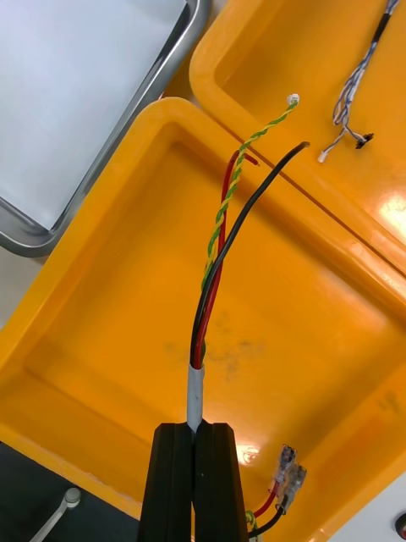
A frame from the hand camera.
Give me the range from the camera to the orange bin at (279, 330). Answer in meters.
I'd estimate 0.319 meters.
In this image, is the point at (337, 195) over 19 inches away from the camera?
no
